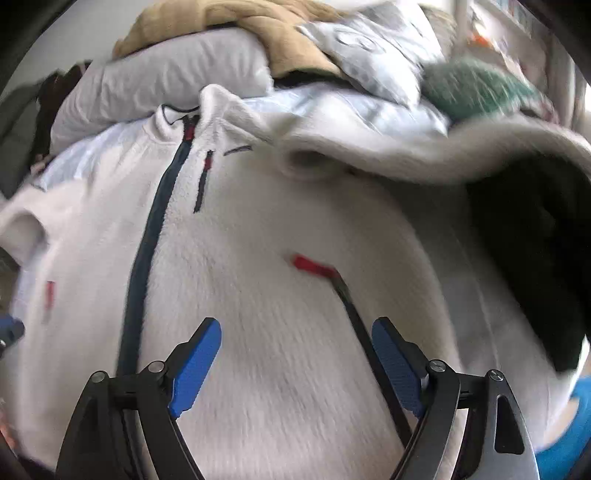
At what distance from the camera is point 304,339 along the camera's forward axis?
16.7 cm

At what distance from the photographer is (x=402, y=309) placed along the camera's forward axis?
175mm

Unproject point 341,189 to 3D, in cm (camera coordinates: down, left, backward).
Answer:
(-7.6, -5.2, -25.8)

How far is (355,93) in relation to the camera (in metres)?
0.46

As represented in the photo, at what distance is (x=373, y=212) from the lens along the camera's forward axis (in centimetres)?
23.6

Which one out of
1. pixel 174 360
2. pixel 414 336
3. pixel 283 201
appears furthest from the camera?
pixel 283 201

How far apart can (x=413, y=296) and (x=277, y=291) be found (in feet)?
0.40

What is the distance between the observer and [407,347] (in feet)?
0.26

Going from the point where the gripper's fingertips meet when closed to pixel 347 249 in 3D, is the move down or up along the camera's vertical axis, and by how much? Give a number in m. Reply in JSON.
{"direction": "up", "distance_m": 0.041}

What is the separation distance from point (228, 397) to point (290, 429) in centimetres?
5.1

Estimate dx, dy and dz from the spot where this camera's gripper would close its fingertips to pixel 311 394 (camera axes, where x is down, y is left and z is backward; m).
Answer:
(0.066, -0.009, -0.014)

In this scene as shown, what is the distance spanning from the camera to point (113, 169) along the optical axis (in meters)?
0.29

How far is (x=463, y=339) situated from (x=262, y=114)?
46.9cm

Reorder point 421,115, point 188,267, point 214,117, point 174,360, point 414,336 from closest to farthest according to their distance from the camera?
point 174,360
point 414,336
point 188,267
point 214,117
point 421,115

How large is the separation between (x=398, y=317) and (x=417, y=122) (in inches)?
19.59

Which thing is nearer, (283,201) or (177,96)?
(283,201)

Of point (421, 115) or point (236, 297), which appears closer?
point (236, 297)

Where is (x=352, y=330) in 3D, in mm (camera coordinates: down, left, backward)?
(61, -44, -172)

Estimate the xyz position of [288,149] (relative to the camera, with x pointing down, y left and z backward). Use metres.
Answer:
(-0.124, 0.010, -0.249)

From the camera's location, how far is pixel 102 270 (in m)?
0.19

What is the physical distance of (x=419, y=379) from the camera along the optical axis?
62 mm

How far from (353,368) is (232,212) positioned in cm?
19.7

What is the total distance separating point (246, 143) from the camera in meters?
0.33

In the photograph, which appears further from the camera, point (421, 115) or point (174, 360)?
point (421, 115)

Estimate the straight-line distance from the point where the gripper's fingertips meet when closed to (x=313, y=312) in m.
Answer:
0.05

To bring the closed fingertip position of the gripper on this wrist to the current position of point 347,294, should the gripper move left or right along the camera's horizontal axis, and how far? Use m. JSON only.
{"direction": "right", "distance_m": 0.042}

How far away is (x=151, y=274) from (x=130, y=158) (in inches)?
10.92
